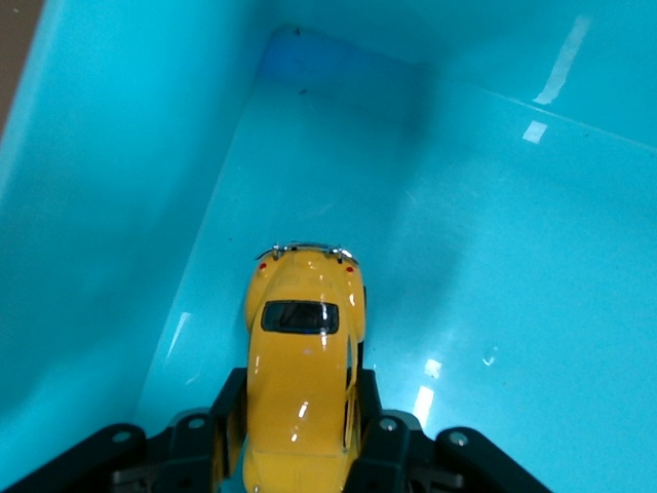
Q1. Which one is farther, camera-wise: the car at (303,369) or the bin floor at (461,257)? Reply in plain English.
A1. The bin floor, I'd say.

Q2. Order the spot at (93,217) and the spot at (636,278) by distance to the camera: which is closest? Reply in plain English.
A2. The spot at (93,217) is nearer.

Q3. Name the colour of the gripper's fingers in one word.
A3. Black

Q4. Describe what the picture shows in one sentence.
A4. A black gripper holds a yellow toy car above the inside of a glossy turquoise bin.

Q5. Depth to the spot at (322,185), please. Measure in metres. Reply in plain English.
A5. The camera is 0.189 m from the spot at (322,185).

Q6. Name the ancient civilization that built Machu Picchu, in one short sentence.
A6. The Inca civilization built Machu Picchu.

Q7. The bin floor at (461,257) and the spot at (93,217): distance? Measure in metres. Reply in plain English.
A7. 0.148 m

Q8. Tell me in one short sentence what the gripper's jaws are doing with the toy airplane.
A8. The toy between the jaws is a car, not an airplane.

